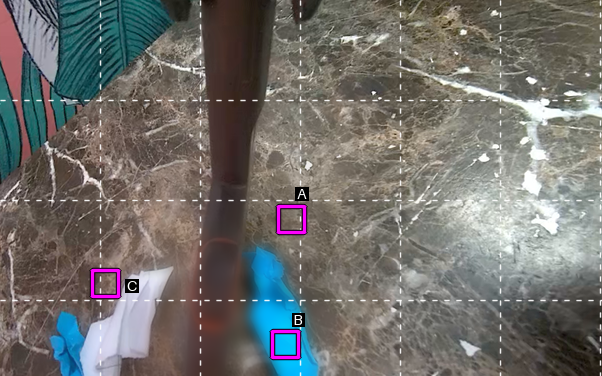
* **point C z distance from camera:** 26.8 cm
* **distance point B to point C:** 17.0 cm
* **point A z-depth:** 25.5 cm
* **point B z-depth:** 20.4 cm
